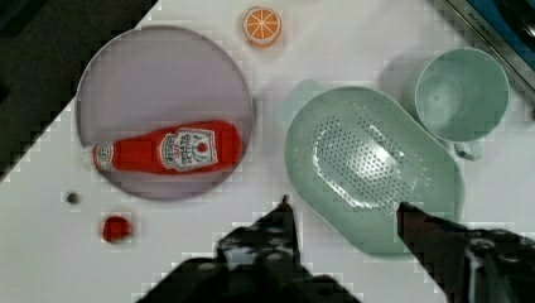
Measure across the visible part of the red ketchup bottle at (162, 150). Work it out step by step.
Physical size: about 21.0 cm
Opposite edges: (91, 159), (241, 142)
Size in pixels = sqrt((241 - 91)^2 + (159 - 142)^2) = 151 px
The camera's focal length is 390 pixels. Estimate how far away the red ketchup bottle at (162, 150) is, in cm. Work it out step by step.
Distance from the camera = focal length * physical size / size in pixels = 390 * 21.0 / 151 = 54.2 cm
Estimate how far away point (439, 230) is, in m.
0.146
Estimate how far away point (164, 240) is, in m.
0.574
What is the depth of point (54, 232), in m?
0.573
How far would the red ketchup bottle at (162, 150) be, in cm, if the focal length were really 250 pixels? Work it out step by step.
Distance from the camera = focal length * physical size / size in pixels = 250 * 21.0 / 151 = 34.8 cm
